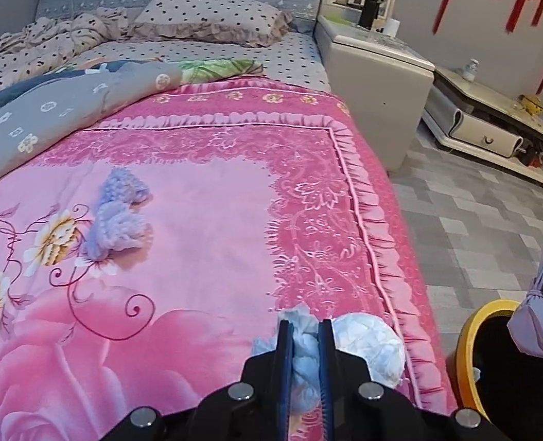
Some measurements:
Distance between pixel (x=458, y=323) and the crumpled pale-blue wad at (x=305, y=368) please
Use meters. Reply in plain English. Roughly 1.05 m.
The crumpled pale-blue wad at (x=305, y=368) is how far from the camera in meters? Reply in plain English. It's roughly 0.11 m from the lens.
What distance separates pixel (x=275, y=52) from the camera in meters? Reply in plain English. 1.23 m, roughly.
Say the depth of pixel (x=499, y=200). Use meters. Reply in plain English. Pixel (x=499, y=200) sits about 1.56 m away.
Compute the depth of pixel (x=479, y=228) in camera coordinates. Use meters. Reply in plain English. Around 1.32 m.
